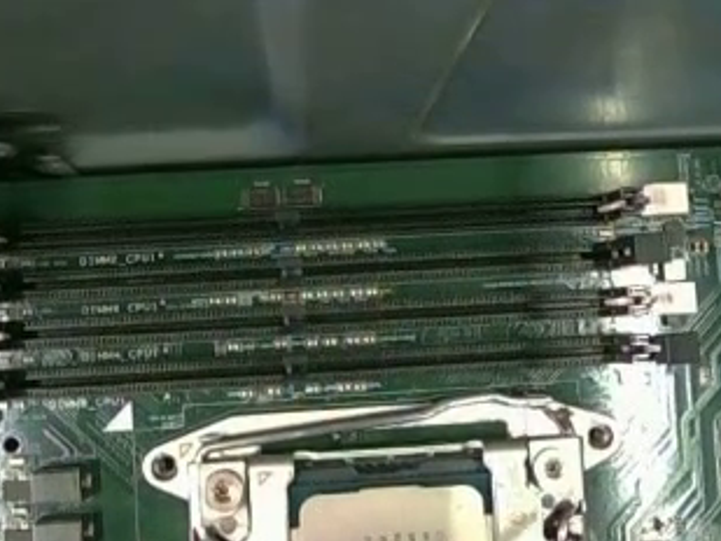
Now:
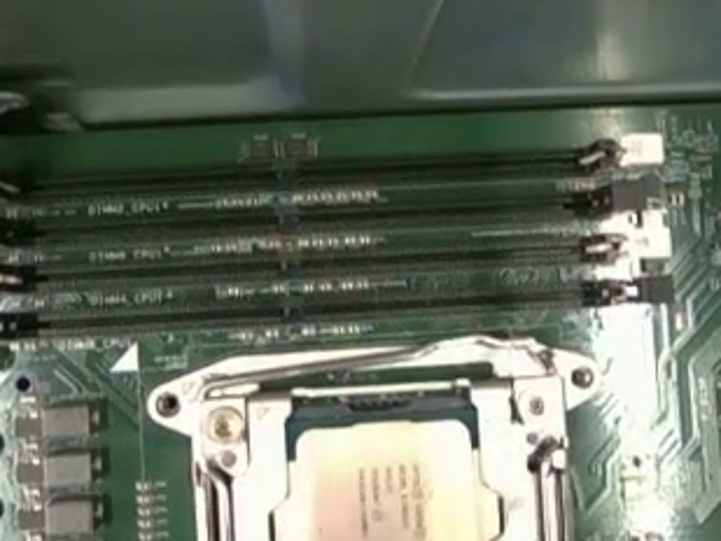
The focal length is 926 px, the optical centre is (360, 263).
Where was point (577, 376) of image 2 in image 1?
[595, 435]
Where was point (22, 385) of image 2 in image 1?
[10, 446]
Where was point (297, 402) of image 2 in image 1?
[300, 465]
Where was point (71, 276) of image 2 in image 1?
[61, 331]
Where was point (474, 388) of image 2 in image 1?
[487, 449]
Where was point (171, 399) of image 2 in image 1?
[168, 461]
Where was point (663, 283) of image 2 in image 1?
[687, 339]
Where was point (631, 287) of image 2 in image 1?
[653, 344]
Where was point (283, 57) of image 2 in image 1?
[285, 103]
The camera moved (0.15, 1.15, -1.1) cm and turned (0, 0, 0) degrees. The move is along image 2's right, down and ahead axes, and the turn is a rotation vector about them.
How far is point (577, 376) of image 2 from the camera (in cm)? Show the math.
Match in image 1: (595, 435)
Lens distortion: small
Corrected for the turn = (595, 435) rotated by (0, 0, 0) degrees = (595, 435)
Disparity in y = 435 - 376 = 59 px
Pixels from centre = 435 - 263 = 172 px
Depth = (focal length * move down - pixels from centre * move ahead) / disparity = (926 * 1.15 - 172 * (-1.1)) / 59 = (1064.9 - (-189.2)) / 59 = 1254.1 / 59 = 21.3 cm
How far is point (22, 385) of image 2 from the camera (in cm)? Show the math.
Match in image 1: (10, 446)
Lens distortion: small
Corrected for the turn = (10, 446) rotated by (0, 0, 0) degrees = (10, 446)
Disparity in y = 446 - 385 = 61 px
Pixels from centre = 446 - 263 = 183 px
Depth = (focal length * move down - pixels from centre * move ahead) / disparity = (926 * 1.15 - 183 * (-1.1)) / 61 = (1064.9 - (-201.3)) / 61 = 1266.2 / 61 = 20.8 cm
